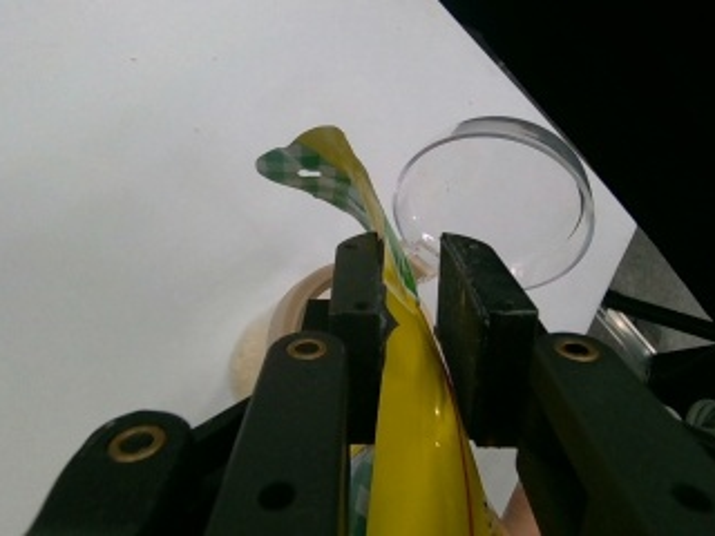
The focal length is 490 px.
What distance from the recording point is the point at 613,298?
53.78 inches

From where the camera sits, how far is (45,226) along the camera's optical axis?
25.3cm

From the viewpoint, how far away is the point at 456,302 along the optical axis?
0.091 metres

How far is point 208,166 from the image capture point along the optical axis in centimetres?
30.4

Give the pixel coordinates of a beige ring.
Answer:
(291, 320)

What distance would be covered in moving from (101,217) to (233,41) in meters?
0.160

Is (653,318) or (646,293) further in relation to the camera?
(646,293)

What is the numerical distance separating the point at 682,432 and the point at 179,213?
0.906ft

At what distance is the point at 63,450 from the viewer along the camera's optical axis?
0.749 feet

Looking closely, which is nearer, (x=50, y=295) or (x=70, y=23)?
(x=50, y=295)

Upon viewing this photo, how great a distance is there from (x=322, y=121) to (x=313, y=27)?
0.085m

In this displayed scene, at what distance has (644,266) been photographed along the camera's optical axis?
1489mm

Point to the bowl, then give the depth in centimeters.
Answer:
(497, 202), 19.7 centimeters

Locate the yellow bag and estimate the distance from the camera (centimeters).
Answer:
(414, 445), 7.7 centimeters

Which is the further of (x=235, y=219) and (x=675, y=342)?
(x=675, y=342)

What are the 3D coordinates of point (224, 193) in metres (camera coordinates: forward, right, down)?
(0.303, -0.083, -0.047)

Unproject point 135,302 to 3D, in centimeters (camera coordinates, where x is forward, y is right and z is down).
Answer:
(26.2, -12.0, 1.9)

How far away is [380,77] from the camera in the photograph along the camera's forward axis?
1.283 ft

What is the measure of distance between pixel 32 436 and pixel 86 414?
0.023 m

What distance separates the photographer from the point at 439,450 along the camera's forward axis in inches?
3.07
